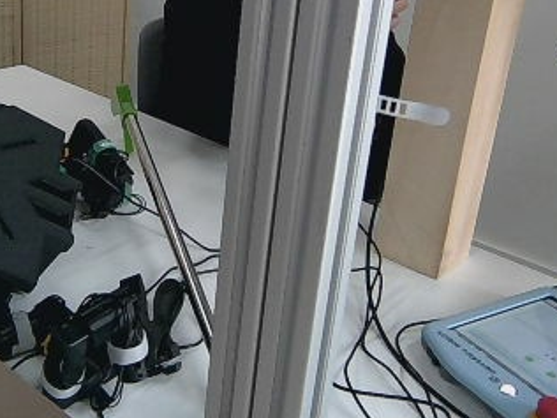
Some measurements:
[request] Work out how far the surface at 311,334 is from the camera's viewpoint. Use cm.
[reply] 40.3 cm
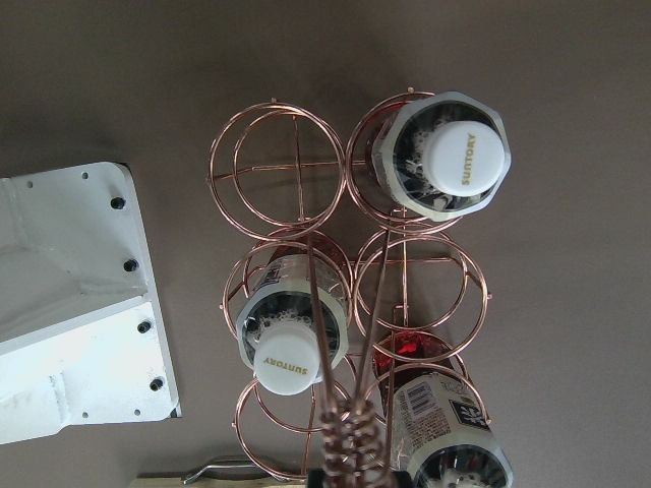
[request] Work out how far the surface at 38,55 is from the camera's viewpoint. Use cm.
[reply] 43.4 cm
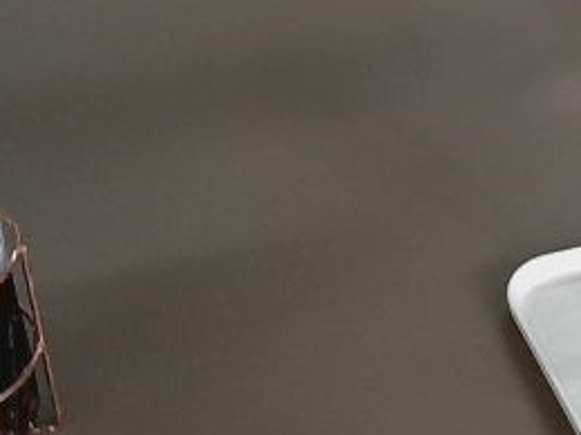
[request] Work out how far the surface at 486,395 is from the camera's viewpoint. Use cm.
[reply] 51.4 cm
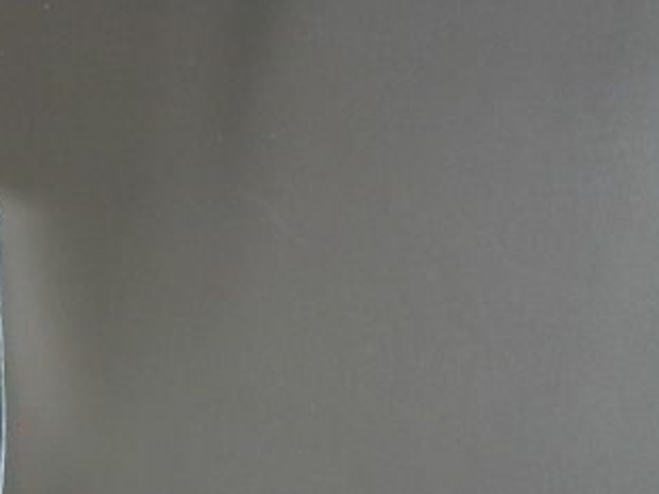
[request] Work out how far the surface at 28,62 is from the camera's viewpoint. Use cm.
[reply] 29.1 cm
